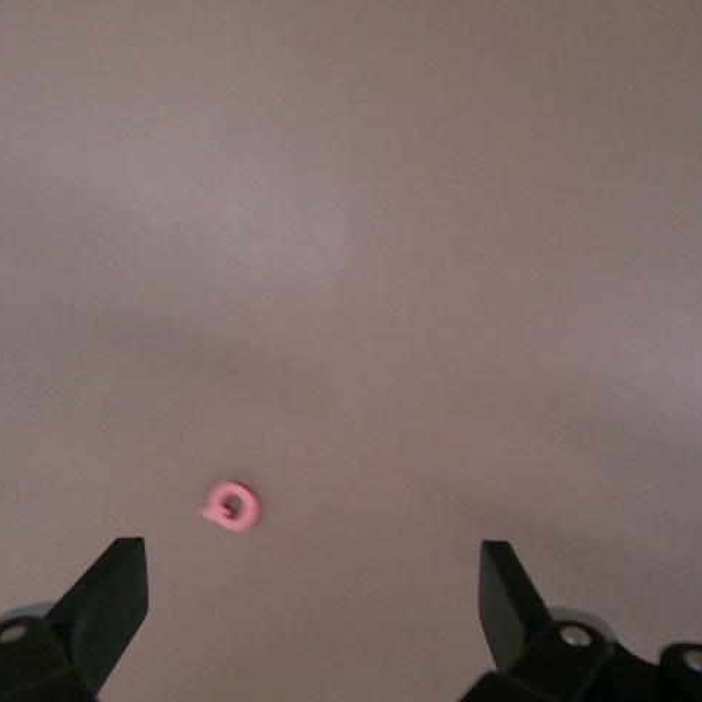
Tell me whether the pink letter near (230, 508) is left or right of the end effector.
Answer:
left
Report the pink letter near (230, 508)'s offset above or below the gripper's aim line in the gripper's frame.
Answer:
6.3 centimeters down
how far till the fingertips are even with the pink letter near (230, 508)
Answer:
22.6 centimeters
